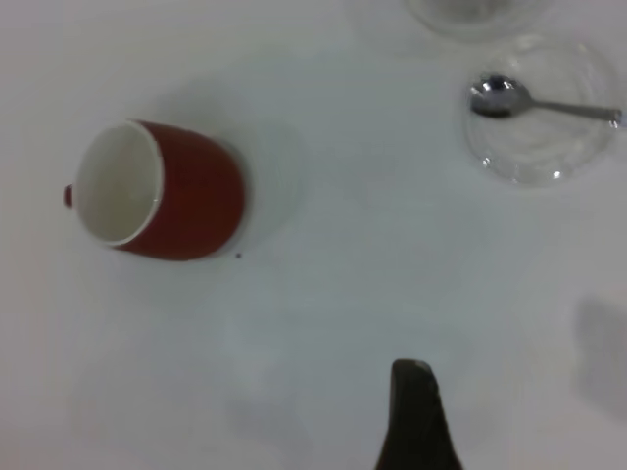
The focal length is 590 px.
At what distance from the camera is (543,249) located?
0.340 metres

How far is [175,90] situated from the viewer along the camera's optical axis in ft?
1.573

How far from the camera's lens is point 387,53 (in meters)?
0.398

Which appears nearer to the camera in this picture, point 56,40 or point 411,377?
point 411,377

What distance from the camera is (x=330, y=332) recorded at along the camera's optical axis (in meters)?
0.398

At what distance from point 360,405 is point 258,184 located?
0.560 ft

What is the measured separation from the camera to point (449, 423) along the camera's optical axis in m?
0.356

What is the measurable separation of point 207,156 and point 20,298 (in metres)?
0.262

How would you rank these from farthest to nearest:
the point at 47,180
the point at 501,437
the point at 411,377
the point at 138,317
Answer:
the point at 47,180 > the point at 138,317 > the point at 501,437 > the point at 411,377

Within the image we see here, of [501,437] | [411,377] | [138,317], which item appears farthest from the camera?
[138,317]

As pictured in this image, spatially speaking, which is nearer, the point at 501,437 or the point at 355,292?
the point at 501,437

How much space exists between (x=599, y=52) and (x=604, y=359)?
6.71 inches

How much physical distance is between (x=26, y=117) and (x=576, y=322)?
496 mm

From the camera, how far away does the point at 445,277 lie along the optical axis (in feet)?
1.196

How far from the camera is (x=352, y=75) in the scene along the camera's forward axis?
40.8 centimetres

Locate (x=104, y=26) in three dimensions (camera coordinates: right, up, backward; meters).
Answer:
(-0.177, 0.186, -0.523)

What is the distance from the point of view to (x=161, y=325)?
467mm

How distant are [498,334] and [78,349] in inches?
13.62

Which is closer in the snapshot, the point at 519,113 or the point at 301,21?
the point at 519,113

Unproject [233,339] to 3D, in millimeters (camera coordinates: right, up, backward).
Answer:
(-54, -72, -434)

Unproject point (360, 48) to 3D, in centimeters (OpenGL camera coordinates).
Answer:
(3.5, 13.1, -40.7)

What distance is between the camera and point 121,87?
507mm

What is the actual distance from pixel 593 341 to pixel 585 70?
0.151 m
